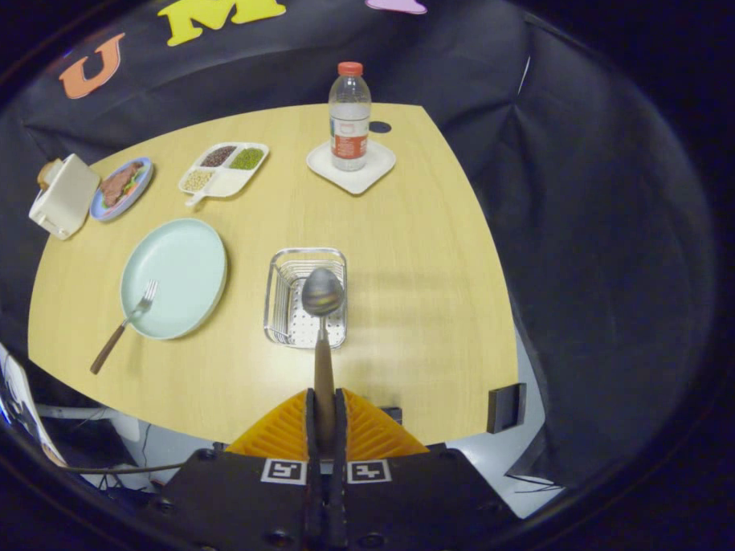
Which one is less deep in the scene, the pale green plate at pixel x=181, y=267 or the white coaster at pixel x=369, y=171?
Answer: the pale green plate
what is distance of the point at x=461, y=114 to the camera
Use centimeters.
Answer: 66.2 centimeters
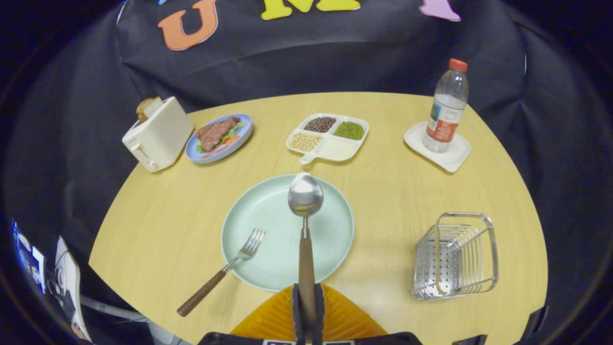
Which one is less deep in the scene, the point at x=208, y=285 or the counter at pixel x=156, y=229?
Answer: the point at x=208, y=285
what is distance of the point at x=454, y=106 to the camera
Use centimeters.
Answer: 27.7 centimeters
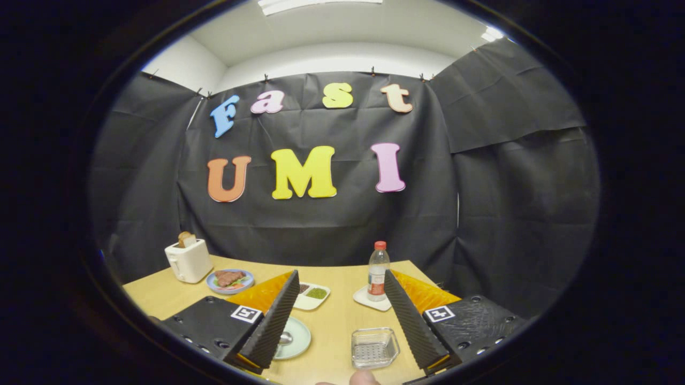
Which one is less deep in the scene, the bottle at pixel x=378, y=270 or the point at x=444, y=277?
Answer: the bottle at pixel x=378, y=270
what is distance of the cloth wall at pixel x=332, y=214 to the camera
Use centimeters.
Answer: 89.3 centimeters
